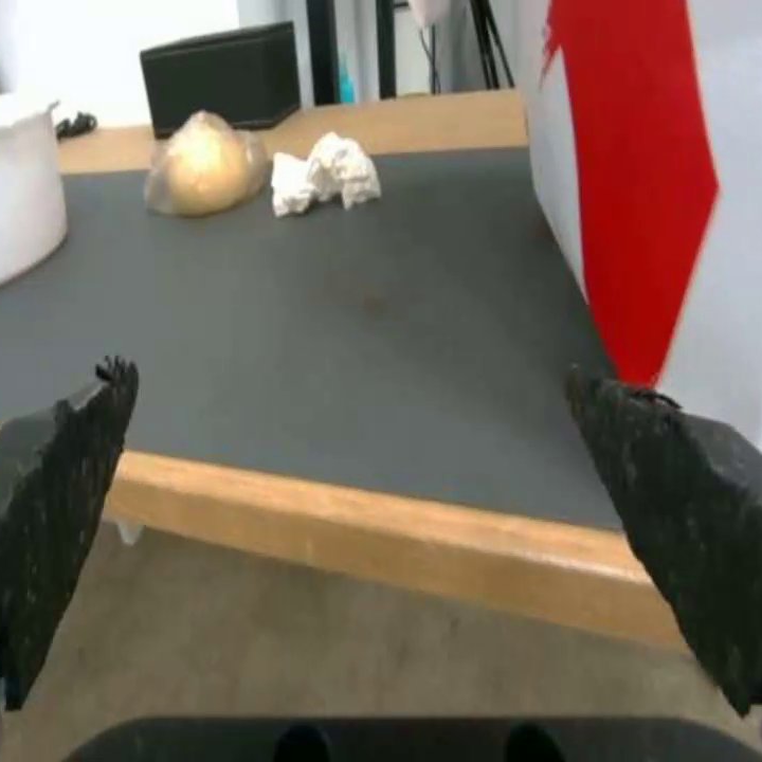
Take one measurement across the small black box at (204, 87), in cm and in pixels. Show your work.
Actual span ≈ 22.2 cm
Edges: (148, 97), (296, 71)
Apparent span = √((296 - 148)² + (97 - 71)²) = 150 px
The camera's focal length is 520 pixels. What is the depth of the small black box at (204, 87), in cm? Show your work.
Depth = focal length × actual span / apparent span = 520 × 22.2 / 150 = 77.0 cm
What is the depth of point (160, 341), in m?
0.336
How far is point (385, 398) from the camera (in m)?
0.259
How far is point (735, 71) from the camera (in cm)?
12.9
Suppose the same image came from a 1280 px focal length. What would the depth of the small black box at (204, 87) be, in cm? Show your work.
Depth = focal length × actual span / apparent span = 1280 × 22.2 / 150 = 189.4 cm
